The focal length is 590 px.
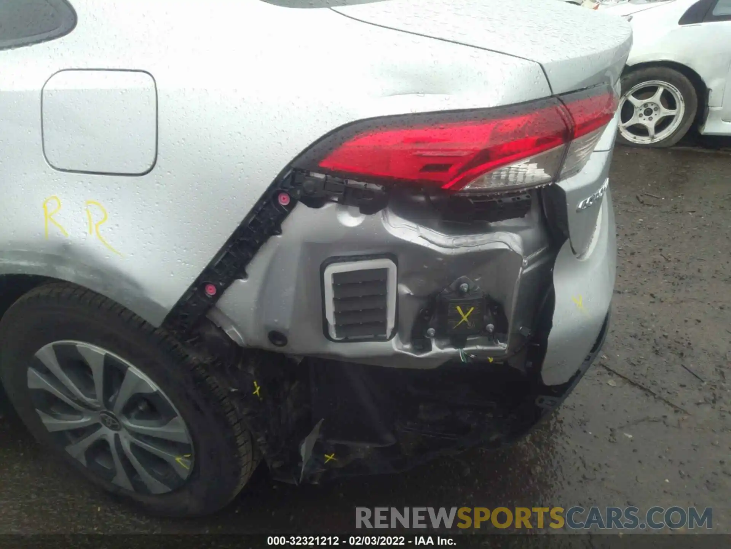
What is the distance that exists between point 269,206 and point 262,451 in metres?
0.70

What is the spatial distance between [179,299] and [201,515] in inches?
32.2

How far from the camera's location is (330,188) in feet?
4.07

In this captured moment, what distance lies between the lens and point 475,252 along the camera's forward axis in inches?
51.6

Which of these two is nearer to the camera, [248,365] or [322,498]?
[248,365]

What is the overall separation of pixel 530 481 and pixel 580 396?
55 centimetres

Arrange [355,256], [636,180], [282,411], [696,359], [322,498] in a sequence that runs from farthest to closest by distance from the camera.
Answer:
[636,180]
[696,359]
[322,498]
[282,411]
[355,256]

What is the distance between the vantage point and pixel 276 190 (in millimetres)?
1264

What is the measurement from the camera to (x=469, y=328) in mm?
1382

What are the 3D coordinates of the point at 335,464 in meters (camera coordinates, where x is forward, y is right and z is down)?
(1.68, -0.08, 0.54)

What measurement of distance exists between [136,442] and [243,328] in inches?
23.6

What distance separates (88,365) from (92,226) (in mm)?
437

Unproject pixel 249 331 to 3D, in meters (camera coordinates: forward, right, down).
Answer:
(1.42, -0.28, 0.14)

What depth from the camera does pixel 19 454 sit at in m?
2.14

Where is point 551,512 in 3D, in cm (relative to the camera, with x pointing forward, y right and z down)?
(198, 62, 79)

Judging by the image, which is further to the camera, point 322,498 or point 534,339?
point 322,498

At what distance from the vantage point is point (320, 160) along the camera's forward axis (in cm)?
123

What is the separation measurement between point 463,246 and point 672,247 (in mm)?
2830

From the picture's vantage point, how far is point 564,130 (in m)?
1.28

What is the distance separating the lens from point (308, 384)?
1635mm

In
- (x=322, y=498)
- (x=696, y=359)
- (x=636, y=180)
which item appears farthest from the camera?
(x=636, y=180)

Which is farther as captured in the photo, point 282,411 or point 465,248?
point 282,411

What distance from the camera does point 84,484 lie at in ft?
6.70
